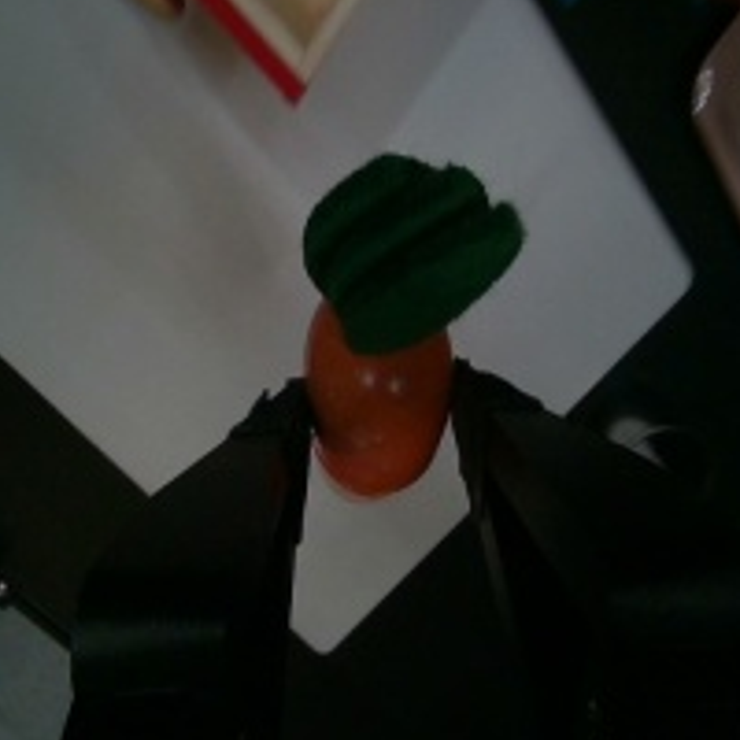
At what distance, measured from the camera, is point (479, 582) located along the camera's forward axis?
0.378 m

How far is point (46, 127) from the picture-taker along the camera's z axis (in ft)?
0.884

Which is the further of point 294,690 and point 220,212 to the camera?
point 294,690

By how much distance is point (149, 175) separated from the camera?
0.279m

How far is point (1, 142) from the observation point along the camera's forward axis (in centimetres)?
27.0

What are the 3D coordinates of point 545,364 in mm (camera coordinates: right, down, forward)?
(96, -3, 320)

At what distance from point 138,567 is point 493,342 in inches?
10.21

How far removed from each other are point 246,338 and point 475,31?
161mm

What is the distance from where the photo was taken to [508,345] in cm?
31.5

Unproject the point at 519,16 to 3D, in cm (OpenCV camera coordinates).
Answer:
(6.9, -12.2, 26.3)

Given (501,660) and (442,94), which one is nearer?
(442,94)

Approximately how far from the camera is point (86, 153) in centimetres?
27.4

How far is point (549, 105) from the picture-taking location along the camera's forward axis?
276 mm

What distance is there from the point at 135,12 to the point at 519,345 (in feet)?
0.745

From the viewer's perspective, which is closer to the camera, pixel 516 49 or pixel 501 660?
pixel 516 49

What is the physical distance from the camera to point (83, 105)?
26.7 cm

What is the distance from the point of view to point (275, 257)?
0.966 ft

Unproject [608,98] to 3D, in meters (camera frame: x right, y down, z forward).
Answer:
(0.114, -0.098, 0.276)

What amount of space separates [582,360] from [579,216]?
0.201 feet

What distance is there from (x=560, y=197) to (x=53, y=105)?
0.249 meters

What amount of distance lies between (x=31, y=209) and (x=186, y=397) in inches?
4.16
